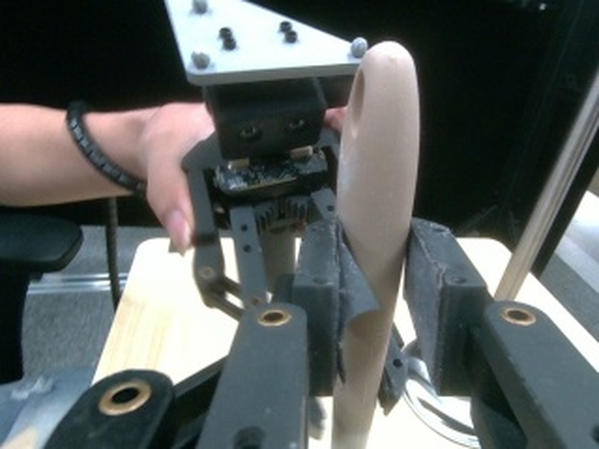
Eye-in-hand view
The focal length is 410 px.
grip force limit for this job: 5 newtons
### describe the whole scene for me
black gripper fingers in the foreground are around a tall beige piece with a hole near its top. behind it, a hand with a dark braided bracelet is at a second mechanical device topped by a light grey plate. below is a pale wooden surface with something metallic and curved on it, and the background is mostly dark.

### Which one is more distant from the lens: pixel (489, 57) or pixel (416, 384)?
pixel (489, 57)

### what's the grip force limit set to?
5 newtons

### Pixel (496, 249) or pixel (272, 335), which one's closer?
pixel (272, 335)

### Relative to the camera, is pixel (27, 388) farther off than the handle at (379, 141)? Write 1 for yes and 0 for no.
1

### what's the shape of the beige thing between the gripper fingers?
long with a rounded end

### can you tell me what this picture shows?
a dark gripper has a long beige object between its fingers, with a person's hand and another gripper-like device behind it.

